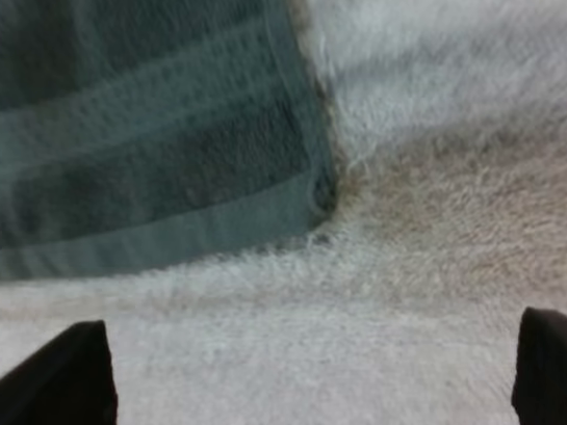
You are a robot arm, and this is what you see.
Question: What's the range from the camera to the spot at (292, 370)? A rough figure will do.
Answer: 22 cm

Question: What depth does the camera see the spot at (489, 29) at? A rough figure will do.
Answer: 18 cm

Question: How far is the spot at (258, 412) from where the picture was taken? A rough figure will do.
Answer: 23 cm

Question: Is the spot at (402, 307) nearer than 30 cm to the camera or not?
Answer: yep

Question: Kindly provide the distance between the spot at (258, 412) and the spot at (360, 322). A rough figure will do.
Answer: 6 cm

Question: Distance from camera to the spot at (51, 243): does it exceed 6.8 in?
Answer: yep

